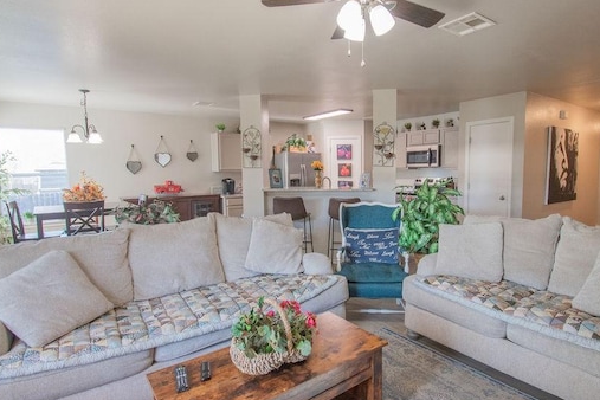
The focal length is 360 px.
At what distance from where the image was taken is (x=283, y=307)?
1.67 metres

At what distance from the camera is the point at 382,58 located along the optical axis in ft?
11.1

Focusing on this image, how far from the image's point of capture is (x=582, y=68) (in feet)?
11.8

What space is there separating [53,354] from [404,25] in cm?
292

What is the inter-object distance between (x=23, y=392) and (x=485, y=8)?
3353mm

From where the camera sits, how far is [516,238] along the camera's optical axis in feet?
8.47

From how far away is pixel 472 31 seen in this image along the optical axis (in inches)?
106

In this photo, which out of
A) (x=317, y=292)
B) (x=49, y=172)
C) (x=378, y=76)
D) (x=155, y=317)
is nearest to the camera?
(x=155, y=317)

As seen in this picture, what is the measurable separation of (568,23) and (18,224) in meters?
5.79

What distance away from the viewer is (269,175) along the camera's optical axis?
5893 millimetres

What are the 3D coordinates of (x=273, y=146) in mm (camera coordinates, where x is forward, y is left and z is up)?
(7877, 549, 1174)

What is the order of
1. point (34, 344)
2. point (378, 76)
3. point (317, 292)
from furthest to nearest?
point (378, 76) → point (317, 292) → point (34, 344)

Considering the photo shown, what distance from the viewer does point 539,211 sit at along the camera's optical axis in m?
5.20

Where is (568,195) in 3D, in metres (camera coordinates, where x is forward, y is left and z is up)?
(5.65, -4.46, 0.07)

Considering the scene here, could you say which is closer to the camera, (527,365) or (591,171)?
(527,365)

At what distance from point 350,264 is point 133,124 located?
17.1 feet

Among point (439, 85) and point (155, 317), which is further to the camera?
point (439, 85)

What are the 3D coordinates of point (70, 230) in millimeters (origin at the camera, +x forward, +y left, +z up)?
(4434, 2709, -360)

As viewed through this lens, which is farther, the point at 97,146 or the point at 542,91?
the point at 97,146

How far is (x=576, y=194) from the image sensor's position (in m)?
5.92

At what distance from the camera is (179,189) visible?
6.95m

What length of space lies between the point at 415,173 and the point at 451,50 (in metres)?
4.29

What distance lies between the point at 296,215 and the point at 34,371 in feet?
11.1
